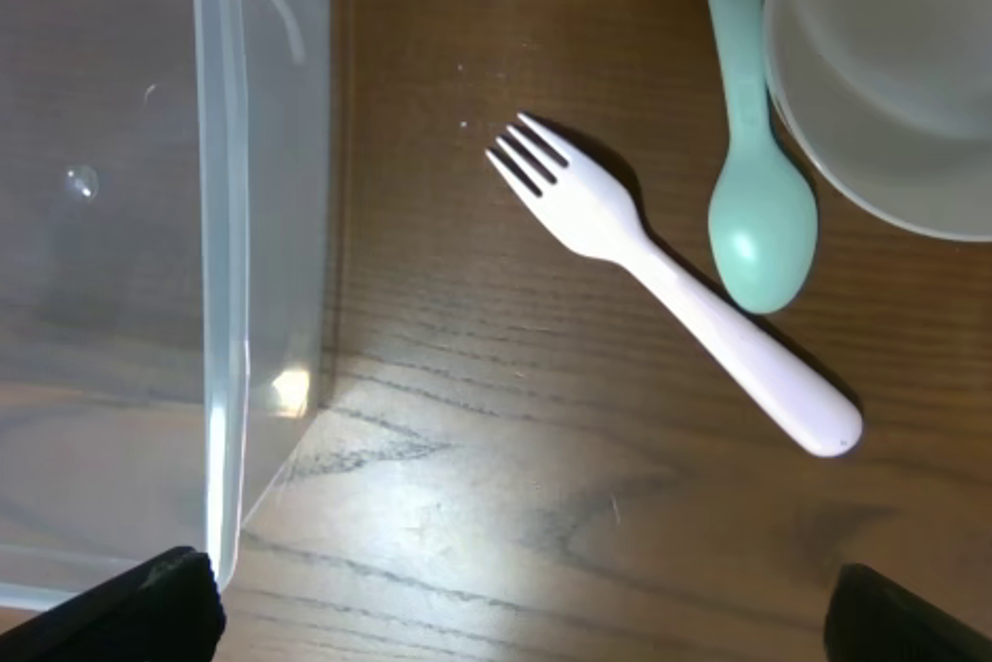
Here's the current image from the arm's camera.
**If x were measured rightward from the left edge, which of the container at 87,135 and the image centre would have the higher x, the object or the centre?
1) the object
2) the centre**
2

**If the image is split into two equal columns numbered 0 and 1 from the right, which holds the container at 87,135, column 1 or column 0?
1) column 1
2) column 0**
1

